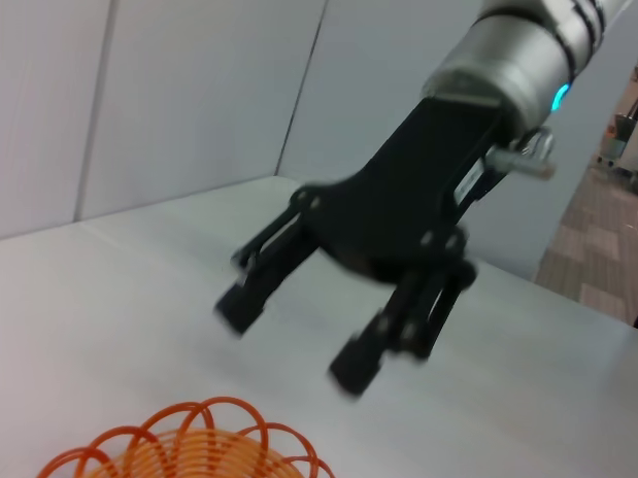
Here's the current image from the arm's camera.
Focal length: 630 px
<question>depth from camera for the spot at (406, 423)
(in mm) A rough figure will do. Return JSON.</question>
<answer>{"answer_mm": 429}</answer>
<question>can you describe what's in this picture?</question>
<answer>a blurry robot arm with a black two-fingered gripper hangs over a white surface, with an orange looped-edge basket below and pale wall panels behind.</answer>
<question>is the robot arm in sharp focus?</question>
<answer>no, it's blurry</answer>
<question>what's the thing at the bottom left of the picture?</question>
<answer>an orange woven basket</answer>
